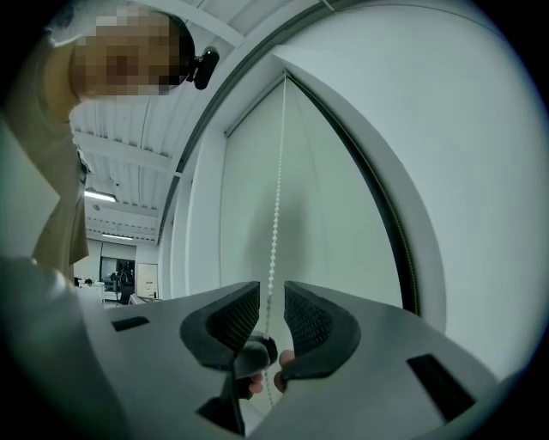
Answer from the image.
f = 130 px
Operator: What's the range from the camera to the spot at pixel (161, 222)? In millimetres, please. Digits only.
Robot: 3069
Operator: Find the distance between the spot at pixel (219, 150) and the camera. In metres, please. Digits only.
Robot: 1.030
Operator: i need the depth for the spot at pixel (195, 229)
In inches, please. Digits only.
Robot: 26.6
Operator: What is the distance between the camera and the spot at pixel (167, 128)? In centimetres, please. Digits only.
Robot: 114.9
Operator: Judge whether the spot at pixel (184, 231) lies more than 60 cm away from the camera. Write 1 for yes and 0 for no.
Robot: 1
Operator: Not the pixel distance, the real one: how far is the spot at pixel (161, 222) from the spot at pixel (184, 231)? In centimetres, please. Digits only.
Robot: 263.4
